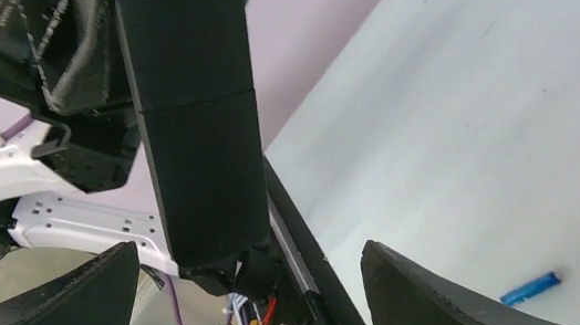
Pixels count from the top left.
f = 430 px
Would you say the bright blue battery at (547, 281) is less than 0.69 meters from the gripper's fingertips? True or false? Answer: True
